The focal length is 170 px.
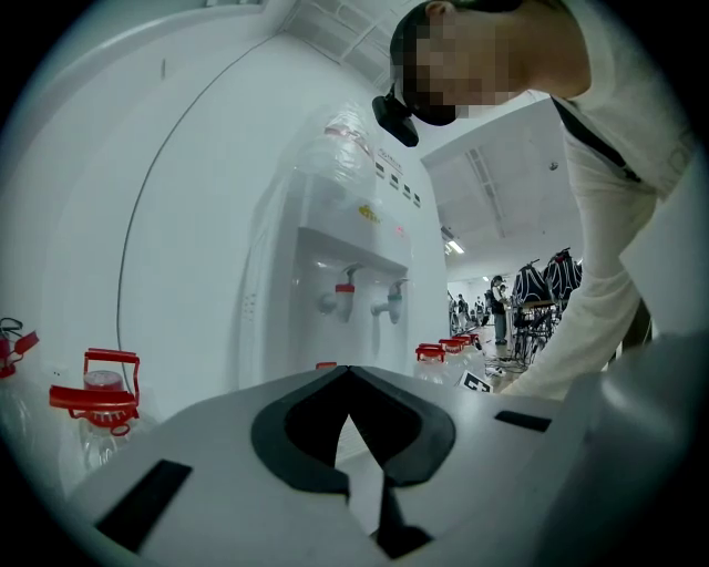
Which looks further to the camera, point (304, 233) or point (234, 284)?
point (234, 284)

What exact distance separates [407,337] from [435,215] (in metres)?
1.398

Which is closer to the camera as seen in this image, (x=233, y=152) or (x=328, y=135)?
(x=328, y=135)

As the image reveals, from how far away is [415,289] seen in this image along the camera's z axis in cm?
90.3

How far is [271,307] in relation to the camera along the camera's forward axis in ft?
0.531

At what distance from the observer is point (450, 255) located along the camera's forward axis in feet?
19.096

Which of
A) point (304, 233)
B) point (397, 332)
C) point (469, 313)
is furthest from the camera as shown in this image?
point (469, 313)

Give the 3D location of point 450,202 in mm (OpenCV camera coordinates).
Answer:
(2429, -2027, 3608)

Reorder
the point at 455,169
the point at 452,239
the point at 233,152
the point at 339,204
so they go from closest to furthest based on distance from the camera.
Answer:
the point at 339,204
the point at 233,152
the point at 455,169
the point at 452,239

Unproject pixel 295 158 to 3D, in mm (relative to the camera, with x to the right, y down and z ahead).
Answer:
(-141, -302, 339)

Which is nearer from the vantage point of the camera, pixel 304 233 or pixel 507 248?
pixel 304 233

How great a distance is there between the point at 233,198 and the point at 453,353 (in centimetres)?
108.4

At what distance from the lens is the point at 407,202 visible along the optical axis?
1.020 m

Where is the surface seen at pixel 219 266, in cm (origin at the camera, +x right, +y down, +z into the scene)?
(-32.0, -3.9, 33.7)

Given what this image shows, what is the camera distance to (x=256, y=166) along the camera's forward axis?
419 mm

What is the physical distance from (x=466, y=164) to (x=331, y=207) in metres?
3.900

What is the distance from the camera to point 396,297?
27.7 centimetres

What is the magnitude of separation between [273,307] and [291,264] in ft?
0.174

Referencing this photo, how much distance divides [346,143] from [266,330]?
44.1cm

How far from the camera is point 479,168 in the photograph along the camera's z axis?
2522 millimetres

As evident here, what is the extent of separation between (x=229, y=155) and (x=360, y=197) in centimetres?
46.3

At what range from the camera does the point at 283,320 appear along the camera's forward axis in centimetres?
16.6

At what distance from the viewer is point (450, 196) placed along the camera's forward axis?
343.5 centimetres
